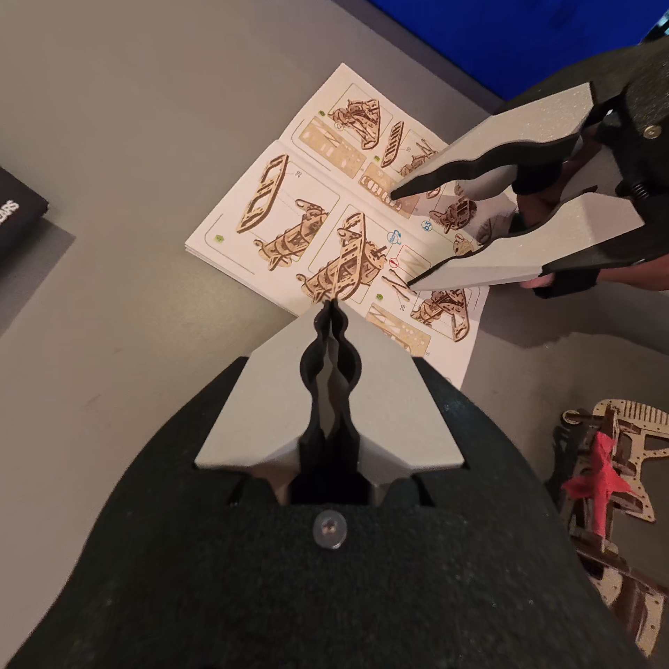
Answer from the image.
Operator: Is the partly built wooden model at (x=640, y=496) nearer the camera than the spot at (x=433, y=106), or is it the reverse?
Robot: The partly built wooden model at (x=640, y=496), by the look of it.
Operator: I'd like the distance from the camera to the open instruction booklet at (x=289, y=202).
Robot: Roughly 16.2 centimeters from the viewpoint.
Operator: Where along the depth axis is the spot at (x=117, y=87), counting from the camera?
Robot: It's about 14.7 centimeters away.
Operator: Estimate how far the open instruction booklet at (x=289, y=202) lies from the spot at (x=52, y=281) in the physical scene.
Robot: About 11.6 centimeters apart.
